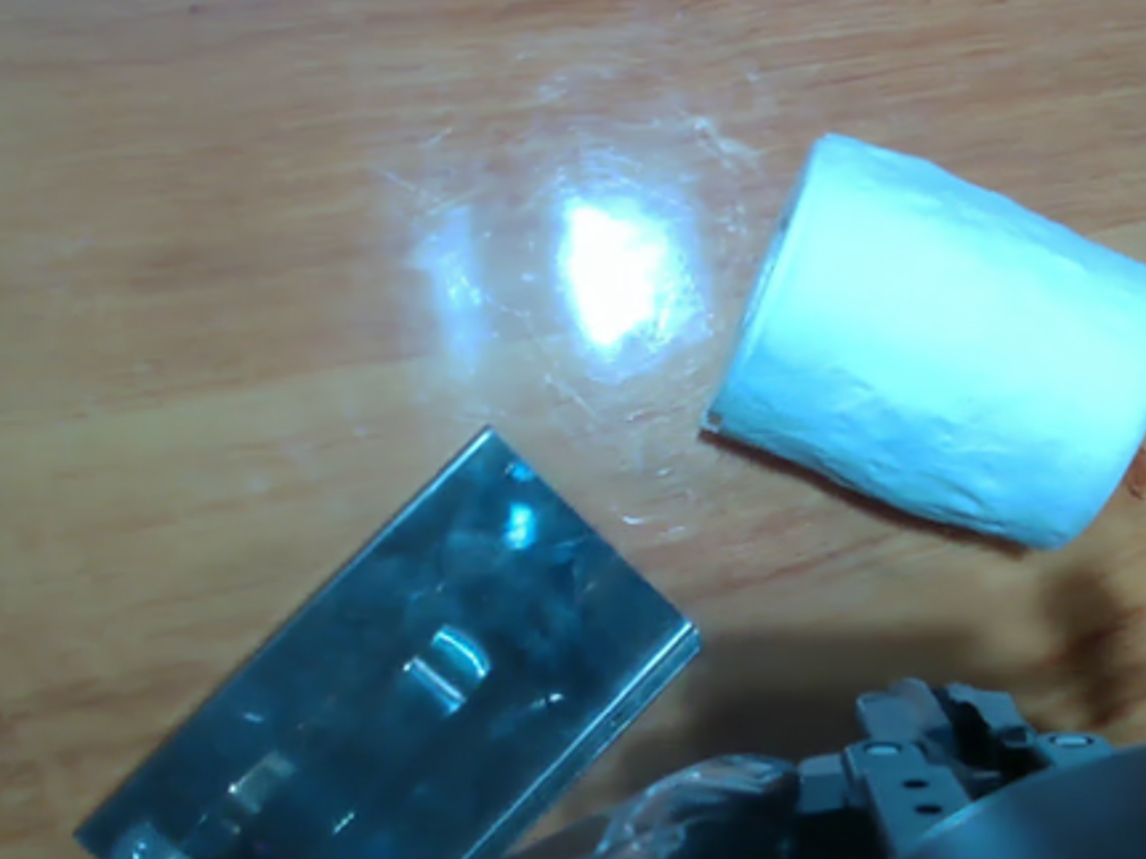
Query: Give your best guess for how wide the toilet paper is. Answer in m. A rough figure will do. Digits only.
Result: 0.11
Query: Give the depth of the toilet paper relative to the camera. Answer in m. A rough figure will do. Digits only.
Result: 0.32
